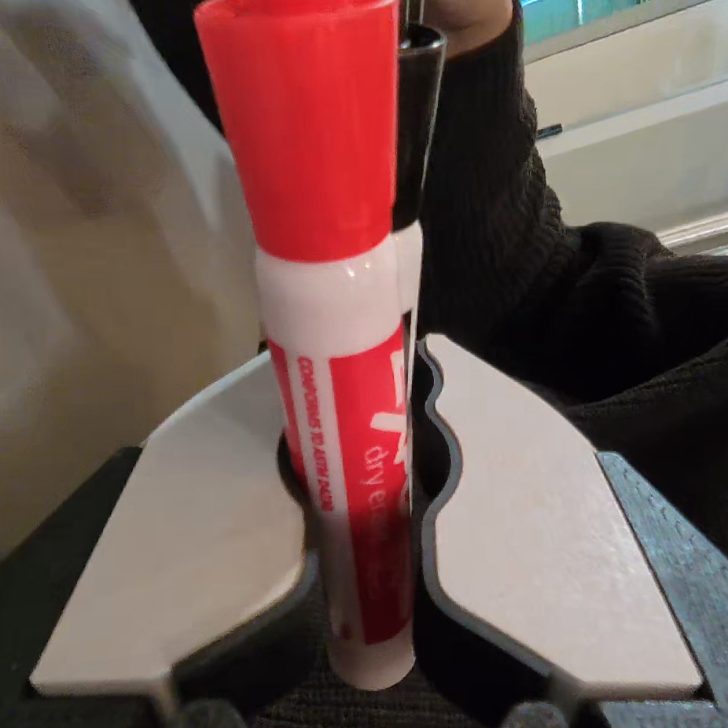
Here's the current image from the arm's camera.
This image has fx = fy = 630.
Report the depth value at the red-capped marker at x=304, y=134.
5.8 centimetres

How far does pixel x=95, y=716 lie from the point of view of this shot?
6.0 centimetres

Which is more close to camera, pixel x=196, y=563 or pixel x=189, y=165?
Pixel x=196, y=563

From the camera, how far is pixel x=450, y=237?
33.3 centimetres

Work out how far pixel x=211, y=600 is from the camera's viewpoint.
7.1 centimetres

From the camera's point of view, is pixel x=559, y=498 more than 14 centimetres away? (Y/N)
N

